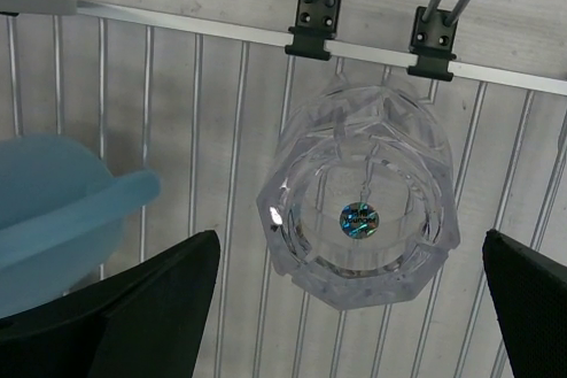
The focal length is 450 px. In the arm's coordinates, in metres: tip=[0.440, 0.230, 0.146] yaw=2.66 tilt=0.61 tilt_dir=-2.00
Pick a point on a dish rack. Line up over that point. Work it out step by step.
Dish rack: pixel (271, 375)
Going straight down, the gripper lands at: (347, 219)
Offset right in the image ≈ -0.062 m
Offset up in the image ≈ -0.177 m
Image right, in the arm's axes = (cos(yaw), sin(yaw)) = (cos(2.66), sin(2.66)) = (-0.886, 0.463)
Image up, in the arm's axes = (-sin(yaw), cos(yaw)) = (-0.463, -0.886)
Move = offset right × image right + offset up × image up = -0.062 × (-0.886, 0.463) + (-0.177) × (-0.463, -0.886) = (0.137, 0.128) m
Target = tip + move = (0.440, 0.230) + (0.137, 0.128) = (0.577, 0.358) m
Length of the move = √(0.137² + 0.128²) = 0.187 m
Lined up to begin with (within 0.02 m)? 0.187 ≥ 0.02, so no
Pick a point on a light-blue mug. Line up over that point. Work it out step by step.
Light-blue mug: pixel (52, 208)
Going straight down, the gripper lands at: (347, 219)
Offset right in the image ≈ -0.124 m
Offset up in the image ≈ -0.009 m (as if seen from straight overhead; perspective puts the point's pixel above the landing spot)
Image right, in the arm's axes = (cos(yaw), sin(yaw)) = (cos(2.66), sin(2.66)) = (-0.886, 0.463)
Image up, in the arm's axes = (-sin(yaw), cos(yaw)) = (-0.463, -0.886)
Move = offset right × image right + offset up × image up = -0.124 × (-0.886, 0.463) + (-0.009) × (-0.463, -0.886) = (0.114, -0.049) m
Target = tip + move = (0.440, 0.230) + (0.114, -0.049) = (0.554, 0.181) m
Length of the move = √(0.114² + (-0.049)²) = 0.124 m
Lined up to begin with (within 0.02 m)? 0.124 ≥ 0.02, so no
